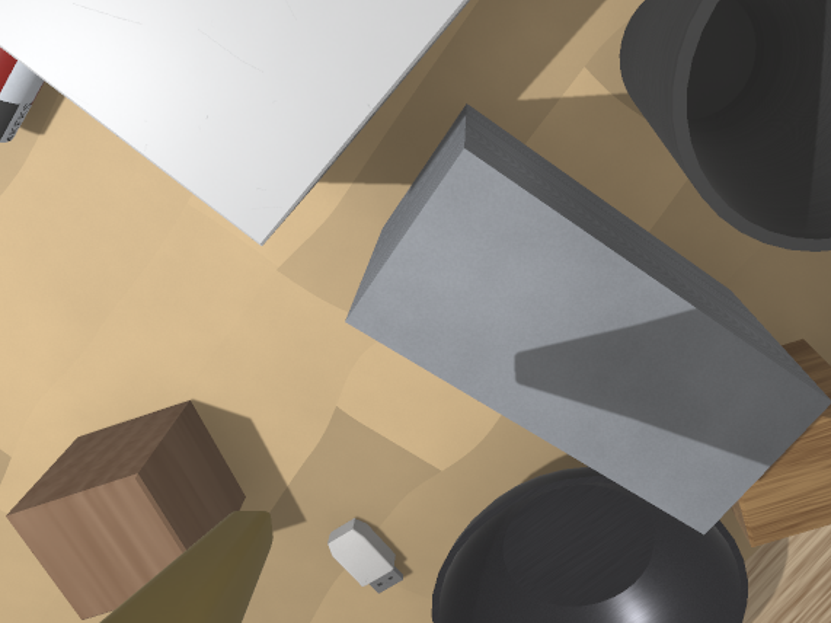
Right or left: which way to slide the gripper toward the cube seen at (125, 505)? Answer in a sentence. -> To grasp the cube seen at (125, 505), the jaws have to slide left.
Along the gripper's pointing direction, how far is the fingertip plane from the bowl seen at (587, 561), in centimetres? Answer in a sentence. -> Along the gripper's pointing direction, the bowl seen at (587, 561) lies ahead of the fingertips by 16.5 centimetres.
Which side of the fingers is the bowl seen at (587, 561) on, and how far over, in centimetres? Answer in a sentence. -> The side offset from the fingertips to the bowl seen at (587, 561) works out to 3.1 centimetres to the right.
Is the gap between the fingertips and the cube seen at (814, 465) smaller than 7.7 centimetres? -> No.
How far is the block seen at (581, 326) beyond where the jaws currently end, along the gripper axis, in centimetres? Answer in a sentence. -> Looking down the gripper's axis, the fingertips are behind the block seen at (581, 326) by 7.2 centimetres.
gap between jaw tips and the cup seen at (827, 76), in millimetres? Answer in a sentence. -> The straight-line distance between the gripper tips and the cup seen at (827, 76) is 158 millimetres.
